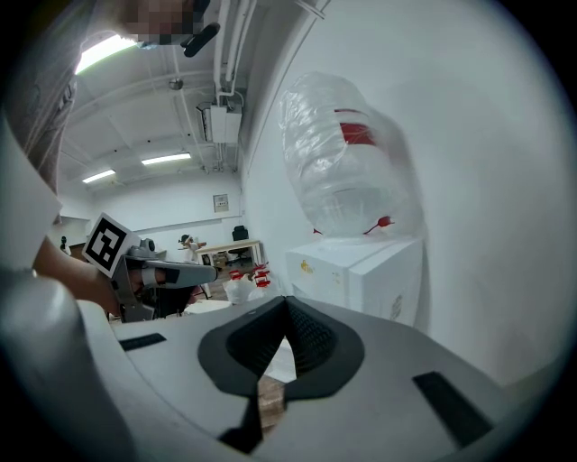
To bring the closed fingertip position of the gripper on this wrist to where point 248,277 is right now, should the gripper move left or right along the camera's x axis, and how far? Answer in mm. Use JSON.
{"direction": "left", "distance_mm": 422}

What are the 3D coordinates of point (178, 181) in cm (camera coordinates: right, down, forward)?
(-333.8, -138.9, 340.6)

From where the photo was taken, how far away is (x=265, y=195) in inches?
65.22

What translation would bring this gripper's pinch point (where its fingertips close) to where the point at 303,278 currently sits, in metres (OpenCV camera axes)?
(0.046, 0.077, 0.226)

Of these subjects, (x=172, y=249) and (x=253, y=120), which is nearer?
(x=253, y=120)

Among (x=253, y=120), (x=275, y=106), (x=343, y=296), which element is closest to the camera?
(x=343, y=296)

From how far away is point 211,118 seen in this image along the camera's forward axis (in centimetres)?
173.4

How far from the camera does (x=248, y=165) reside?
8.329 ft

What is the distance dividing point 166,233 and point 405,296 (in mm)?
4995

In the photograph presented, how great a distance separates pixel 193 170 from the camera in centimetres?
357.0

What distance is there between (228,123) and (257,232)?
205.2 cm

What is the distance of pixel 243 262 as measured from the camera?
363.8 cm

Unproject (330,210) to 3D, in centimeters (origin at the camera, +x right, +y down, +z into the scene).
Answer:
(9.6, -3.8, 30.2)

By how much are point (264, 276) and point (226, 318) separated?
117.9 cm

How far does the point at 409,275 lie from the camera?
24.0 cm

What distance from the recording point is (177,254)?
3.414 meters

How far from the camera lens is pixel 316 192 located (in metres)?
0.309

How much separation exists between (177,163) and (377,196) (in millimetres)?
4702

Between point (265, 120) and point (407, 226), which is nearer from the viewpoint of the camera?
point (407, 226)

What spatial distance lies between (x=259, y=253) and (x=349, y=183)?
2.055m

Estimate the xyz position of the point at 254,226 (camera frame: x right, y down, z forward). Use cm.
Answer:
(-66.1, -2.4, 264.8)

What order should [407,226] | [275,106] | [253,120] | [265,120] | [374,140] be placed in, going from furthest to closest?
1. [253,120]
2. [265,120]
3. [275,106]
4. [407,226]
5. [374,140]

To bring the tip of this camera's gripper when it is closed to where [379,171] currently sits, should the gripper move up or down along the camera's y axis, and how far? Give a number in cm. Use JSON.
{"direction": "up", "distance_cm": 17.2}

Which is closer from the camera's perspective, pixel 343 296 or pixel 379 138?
pixel 343 296

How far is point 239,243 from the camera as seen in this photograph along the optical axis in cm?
213.3

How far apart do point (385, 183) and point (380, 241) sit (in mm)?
128

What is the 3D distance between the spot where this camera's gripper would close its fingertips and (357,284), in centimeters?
13.6
